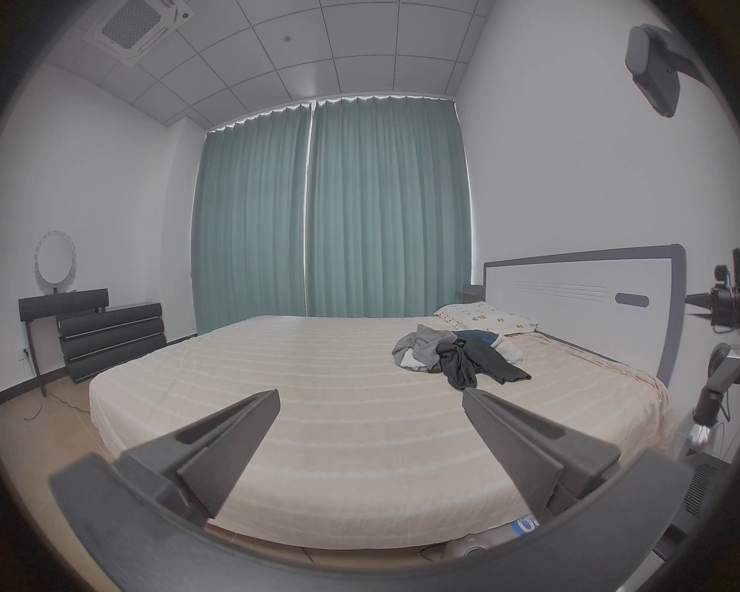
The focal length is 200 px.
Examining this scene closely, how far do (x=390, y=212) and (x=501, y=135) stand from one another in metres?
1.20

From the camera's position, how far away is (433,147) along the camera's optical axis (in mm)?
1791

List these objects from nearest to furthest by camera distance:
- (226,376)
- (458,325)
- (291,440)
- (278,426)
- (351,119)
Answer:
1. (291,440)
2. (278,426)
3. (226,376)
4. (458,325)
5. (351,119)

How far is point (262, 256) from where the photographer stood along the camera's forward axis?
1987 millimetres

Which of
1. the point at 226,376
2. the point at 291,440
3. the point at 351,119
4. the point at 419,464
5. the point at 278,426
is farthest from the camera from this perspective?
the point at 351,119

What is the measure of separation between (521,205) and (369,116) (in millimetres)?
1888

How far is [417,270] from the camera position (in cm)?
193.6

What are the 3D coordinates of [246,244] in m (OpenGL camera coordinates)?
(-1.364, 0.568, -1.983)

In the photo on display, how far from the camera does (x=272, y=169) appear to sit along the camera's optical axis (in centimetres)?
188.7

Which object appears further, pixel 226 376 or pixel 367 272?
pixel 367 272

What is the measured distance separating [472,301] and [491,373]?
1.32 m

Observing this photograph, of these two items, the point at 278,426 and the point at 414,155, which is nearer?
the point at 278,426

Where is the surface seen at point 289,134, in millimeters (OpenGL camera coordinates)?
(-923, 1873, -1836)

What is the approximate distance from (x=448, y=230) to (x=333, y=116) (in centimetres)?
184.2

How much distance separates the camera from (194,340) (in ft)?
2.87

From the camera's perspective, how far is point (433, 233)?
1900 millimetres

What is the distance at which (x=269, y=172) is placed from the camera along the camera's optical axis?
6.206 ft

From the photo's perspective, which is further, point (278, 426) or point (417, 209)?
point (417, 209)

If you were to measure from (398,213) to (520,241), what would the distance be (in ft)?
3.76

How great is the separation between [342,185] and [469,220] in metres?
1.35

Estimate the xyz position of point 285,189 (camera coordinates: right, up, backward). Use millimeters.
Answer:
(-901, 1138, -1905)

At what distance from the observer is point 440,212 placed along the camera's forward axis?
1.88 meters

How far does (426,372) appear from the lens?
66.2 centimetres
